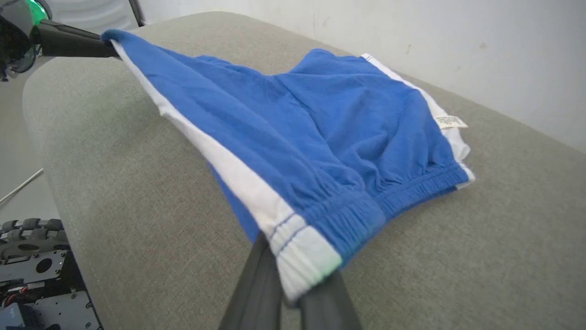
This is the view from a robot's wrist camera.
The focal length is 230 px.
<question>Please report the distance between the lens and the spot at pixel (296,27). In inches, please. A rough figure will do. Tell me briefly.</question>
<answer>In camera coordinates, the spot at pixel (296,27) has a depth of 25 inches.</answer>
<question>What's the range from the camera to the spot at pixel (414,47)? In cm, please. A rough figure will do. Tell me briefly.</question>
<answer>The camera is separated from the spot at pixel (414,47) by 46 centimetres.</answer>
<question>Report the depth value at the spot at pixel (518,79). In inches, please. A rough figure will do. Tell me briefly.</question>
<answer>The z-distance from the camera to the spot at pixel (518,79) is 14 inches.</answer>
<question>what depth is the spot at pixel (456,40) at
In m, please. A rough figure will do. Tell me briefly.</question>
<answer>The camera is separated from the spot at pixel (456,40) by 0.40 metres.</answer>
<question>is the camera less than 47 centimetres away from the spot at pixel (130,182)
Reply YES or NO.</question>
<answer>YES</answer>
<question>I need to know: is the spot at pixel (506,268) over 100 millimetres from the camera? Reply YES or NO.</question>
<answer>YES</answer>
